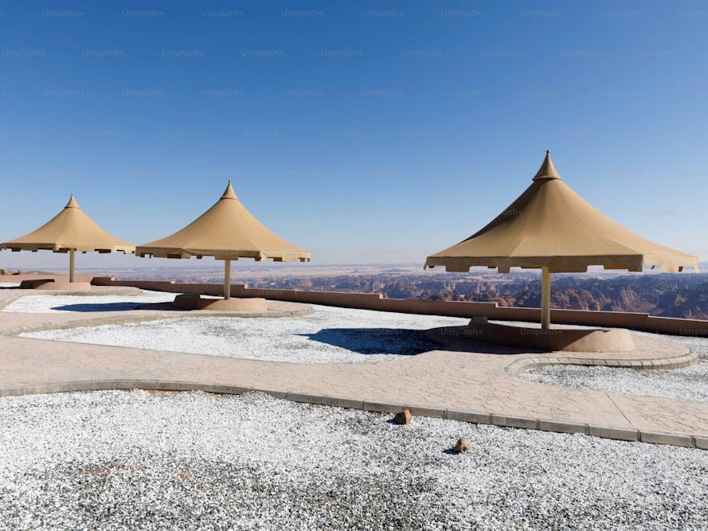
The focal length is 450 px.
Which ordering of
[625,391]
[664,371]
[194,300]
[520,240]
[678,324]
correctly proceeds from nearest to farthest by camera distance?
[625,391] → [664,371] → [520,240] → [678,324] → [194,300]

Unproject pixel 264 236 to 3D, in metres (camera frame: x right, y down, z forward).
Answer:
(-3.69, -1.16, 18.43)

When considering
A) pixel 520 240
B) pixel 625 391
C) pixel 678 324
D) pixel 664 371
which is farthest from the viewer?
pixel 678 324

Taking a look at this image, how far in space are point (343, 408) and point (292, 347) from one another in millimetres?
4989

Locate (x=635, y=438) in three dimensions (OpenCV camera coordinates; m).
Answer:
(3.20, 1.97, 5.24)

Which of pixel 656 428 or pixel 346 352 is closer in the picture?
pixel 656 428

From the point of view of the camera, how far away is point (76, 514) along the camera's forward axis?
3.48m

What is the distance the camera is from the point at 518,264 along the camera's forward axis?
10406 mm

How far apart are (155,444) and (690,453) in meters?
5.74

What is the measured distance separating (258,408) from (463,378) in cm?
347

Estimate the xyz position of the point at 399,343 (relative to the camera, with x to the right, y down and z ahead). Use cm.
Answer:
(116, 202, 1171)

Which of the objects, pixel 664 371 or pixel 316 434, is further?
pixel 664 371

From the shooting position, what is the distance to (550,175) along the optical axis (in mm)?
12425

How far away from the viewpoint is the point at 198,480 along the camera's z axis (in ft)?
13.4

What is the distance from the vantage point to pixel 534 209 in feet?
39.0

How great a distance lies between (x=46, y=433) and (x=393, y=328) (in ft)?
34.6

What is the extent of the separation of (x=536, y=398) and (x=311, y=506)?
4.09 metres

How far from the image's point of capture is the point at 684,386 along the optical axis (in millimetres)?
8186

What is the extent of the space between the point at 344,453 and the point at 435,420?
59.2 inches

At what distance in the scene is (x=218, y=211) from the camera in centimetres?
1881

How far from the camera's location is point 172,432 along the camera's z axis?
516 cm

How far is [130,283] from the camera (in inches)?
1149

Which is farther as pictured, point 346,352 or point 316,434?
point 346,352
